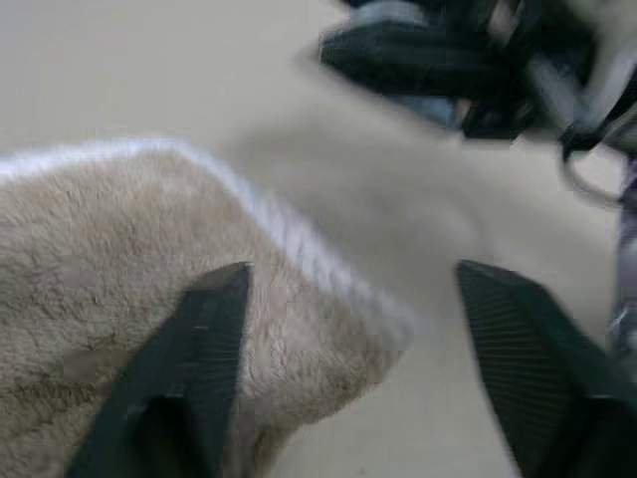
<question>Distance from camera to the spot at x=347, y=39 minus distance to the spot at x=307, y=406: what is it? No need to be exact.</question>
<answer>Close to 4 centimetres.</answer>
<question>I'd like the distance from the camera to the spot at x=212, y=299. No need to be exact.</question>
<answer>About 8 centimetres.</answer>
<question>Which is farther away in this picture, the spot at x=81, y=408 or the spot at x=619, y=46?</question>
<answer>The more distant is the spot at x=619, y=46.</answer>
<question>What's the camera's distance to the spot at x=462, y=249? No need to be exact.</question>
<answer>24 centimetres or so.</answer>
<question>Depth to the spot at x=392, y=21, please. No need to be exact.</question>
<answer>Its depth is about 15 centimetres.</answer>
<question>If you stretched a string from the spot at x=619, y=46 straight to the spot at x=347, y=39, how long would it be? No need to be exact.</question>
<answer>Roughly 10 centimetres in a straight line.</answer>
